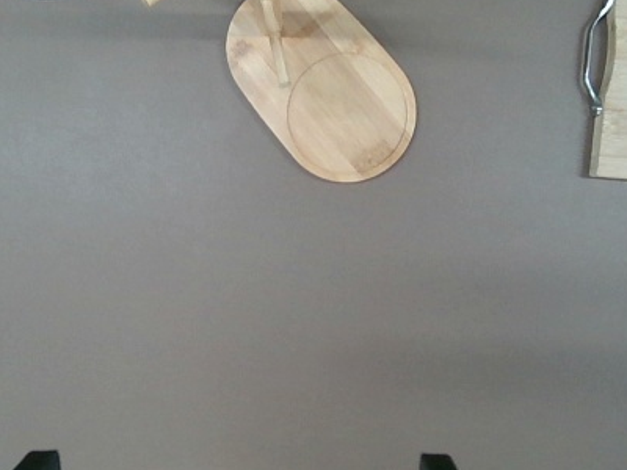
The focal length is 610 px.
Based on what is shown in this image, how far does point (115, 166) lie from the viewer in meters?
0.620

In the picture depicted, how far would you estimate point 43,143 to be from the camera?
61.6cm

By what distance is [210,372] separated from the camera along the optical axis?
63.4 centimetres

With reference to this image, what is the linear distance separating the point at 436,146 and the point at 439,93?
5.4 centimetres

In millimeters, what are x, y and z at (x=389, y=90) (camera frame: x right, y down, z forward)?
(75, -144, 617)

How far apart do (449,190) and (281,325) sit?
0.222 meters

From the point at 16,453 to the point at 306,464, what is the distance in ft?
1.034

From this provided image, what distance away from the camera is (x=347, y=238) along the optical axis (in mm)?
633

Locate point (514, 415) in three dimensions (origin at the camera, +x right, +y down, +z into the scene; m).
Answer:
(0.213, 0.192, 0.648)

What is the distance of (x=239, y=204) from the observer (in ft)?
2.057

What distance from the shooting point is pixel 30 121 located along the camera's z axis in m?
0.615

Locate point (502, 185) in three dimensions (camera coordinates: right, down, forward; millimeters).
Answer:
(193, -50, 636)

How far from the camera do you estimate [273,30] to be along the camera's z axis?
1.767 ft

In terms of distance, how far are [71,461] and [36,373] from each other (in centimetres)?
10.3

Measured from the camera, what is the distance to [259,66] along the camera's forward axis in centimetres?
61.3

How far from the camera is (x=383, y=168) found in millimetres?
621

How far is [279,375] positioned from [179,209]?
0.668 ft
